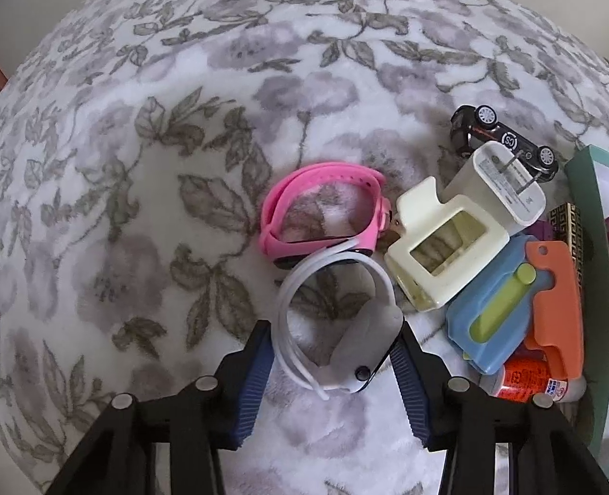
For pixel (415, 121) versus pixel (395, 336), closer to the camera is pixel (395, 336).
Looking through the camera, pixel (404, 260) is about 119 mm away.
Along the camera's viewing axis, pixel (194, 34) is 208 mm out.
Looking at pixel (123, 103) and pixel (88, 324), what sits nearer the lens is pixel (88, 324).
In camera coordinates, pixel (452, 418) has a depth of 62 mm.
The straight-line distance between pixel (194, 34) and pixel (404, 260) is 265 mm.
